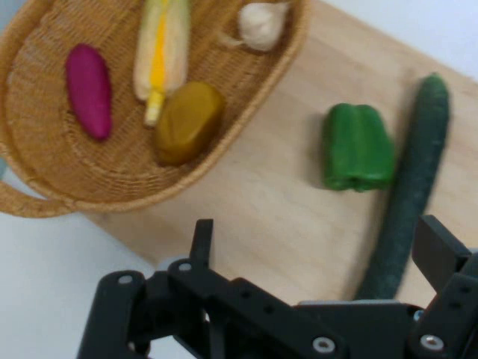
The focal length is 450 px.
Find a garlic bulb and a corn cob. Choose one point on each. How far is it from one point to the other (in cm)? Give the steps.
Garlic bulb: pixel (261, 19), depth ≈ 46.5 cm
Corn cob: pixel (163, 41), depth ≈ 46.8 cm
Offset in the image plane ≈ 10.4 cm
Depth offset = 46.8 − 46.5 = 0.3 cm
Straight-line distance = √(offset in the image plane² + depth offset²) = √(10.4² + 0.3²) = 10.4 cm
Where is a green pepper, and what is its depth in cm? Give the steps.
Pixel: (359, 164)
Edges: (358, 105), (358, 191)
Size in the image = 191 − 105 = 86 px
Real size ≈ 8.1 cm
Depth = focal length × real size / size in the image = 450 × 8.1 / 86 = 42.4 cm
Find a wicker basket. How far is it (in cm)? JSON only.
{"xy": [82, 173], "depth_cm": 49.1}
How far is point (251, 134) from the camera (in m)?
0.49
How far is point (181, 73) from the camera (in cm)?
47.2
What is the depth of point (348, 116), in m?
0.43
